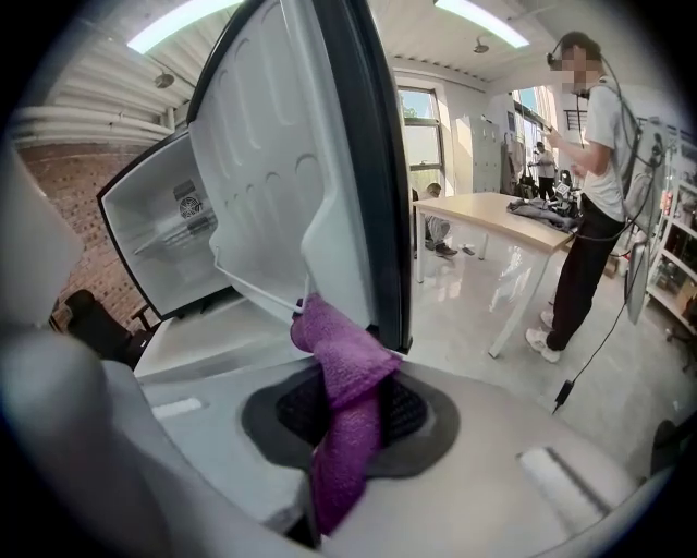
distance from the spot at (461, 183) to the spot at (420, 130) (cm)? 115.5cm.
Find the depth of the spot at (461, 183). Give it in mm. 2266mm.
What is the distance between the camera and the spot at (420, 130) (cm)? 215.5cm.
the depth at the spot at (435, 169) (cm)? 254.9cm.
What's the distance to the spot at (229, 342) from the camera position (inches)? 11.2in.
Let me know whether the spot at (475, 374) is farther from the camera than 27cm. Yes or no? Yes.
